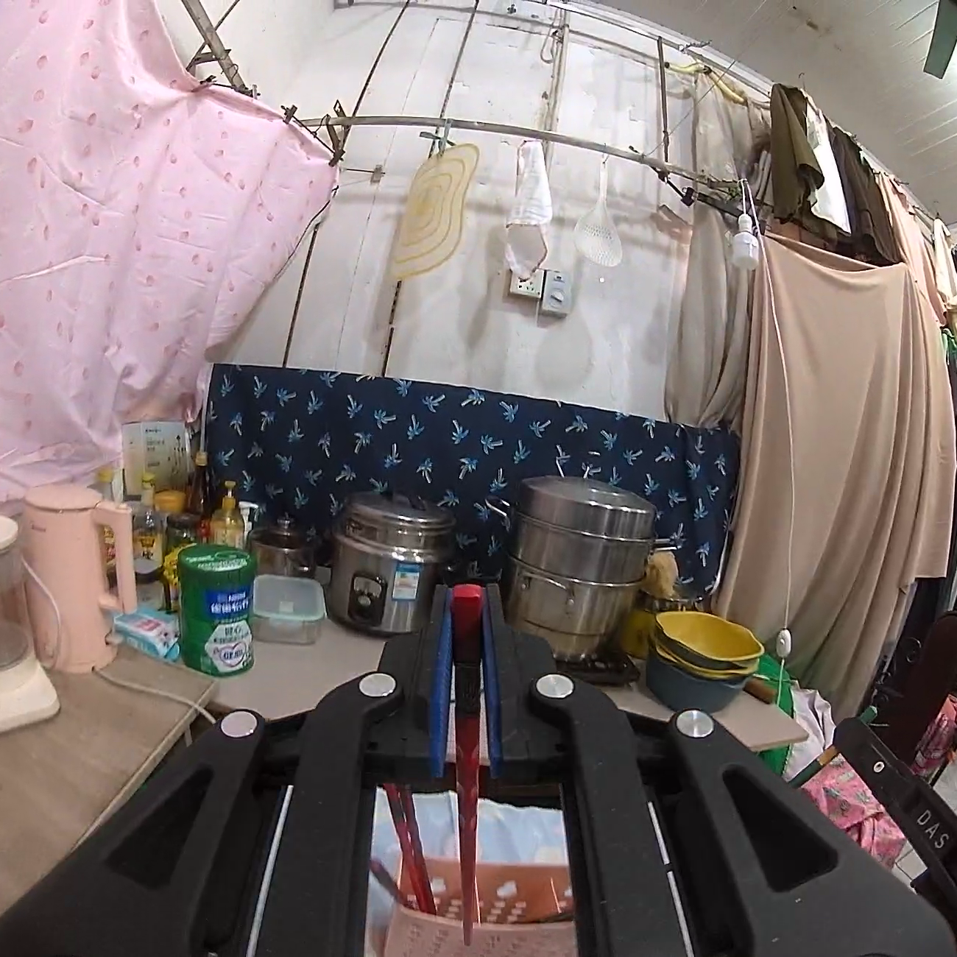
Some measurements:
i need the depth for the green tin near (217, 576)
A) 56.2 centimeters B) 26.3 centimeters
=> A) 56.2 centimeters
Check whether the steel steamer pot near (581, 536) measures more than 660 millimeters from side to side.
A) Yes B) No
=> B) No
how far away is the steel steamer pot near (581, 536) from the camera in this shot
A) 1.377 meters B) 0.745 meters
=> B) 0.745 meters
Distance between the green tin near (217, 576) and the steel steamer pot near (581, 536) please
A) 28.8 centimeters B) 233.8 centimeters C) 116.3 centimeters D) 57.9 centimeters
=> D) 57.9 centimeters
